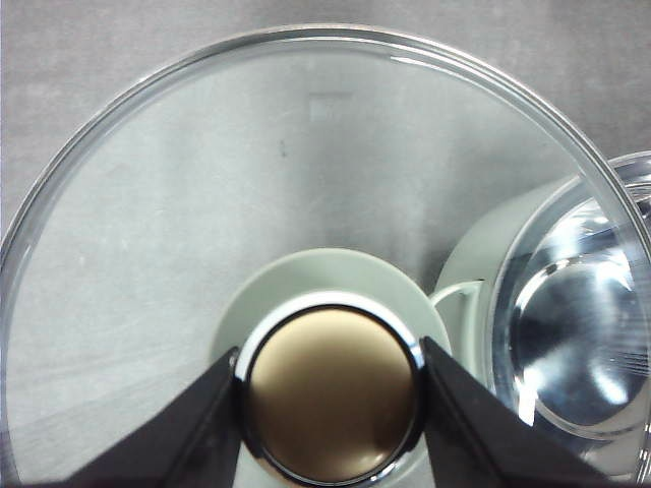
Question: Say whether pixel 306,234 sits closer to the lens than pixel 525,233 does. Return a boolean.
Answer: False

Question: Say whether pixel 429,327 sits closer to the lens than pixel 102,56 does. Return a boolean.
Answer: True

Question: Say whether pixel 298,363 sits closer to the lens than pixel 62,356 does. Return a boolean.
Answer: True

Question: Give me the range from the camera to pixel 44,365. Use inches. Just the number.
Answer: 14.8

